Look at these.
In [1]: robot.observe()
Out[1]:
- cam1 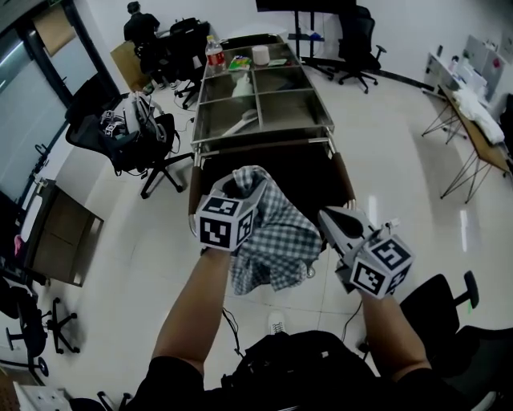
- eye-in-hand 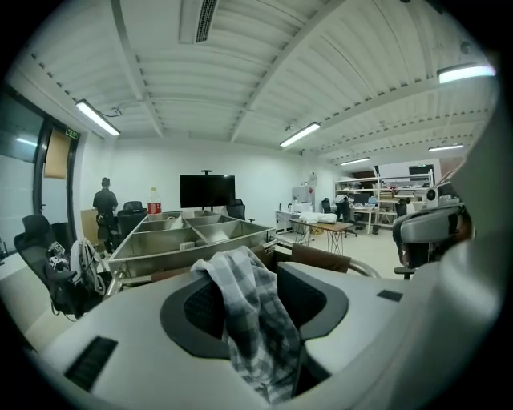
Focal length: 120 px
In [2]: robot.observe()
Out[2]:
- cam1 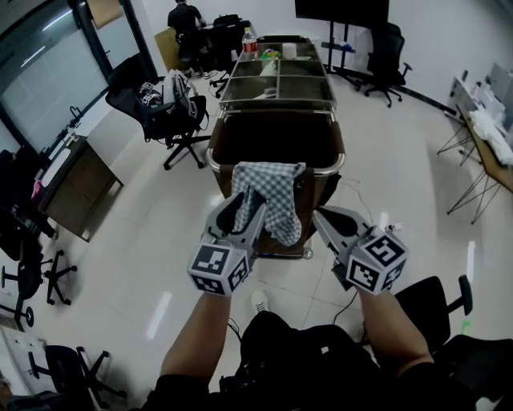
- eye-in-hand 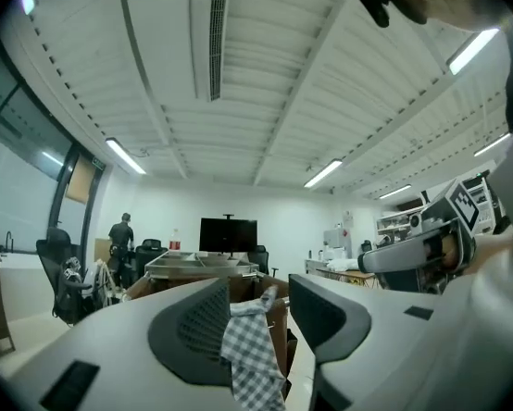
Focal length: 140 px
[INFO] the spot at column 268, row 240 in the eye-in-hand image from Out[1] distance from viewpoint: 0.38 m
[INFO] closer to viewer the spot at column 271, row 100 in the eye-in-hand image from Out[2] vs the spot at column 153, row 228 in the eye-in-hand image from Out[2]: the spot at column 271, row 100 in the eye-in-hand image from Out[2]
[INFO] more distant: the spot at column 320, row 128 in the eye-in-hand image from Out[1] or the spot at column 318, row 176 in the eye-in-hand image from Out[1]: the spot at column 318, row 176 in the eye-in-hand image from Out[1]
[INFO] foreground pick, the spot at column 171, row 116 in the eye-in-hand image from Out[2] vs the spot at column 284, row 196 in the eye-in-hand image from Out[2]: the spot at column 171, row 116 in the eye-in-hand image from Out[2]
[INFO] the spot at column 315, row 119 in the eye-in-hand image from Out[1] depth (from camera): 2.32 m
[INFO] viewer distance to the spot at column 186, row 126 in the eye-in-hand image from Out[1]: 2.41 m
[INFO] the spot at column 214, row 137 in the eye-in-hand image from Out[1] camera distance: 2.96 m
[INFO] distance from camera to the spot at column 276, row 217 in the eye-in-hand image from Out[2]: 3.72 m
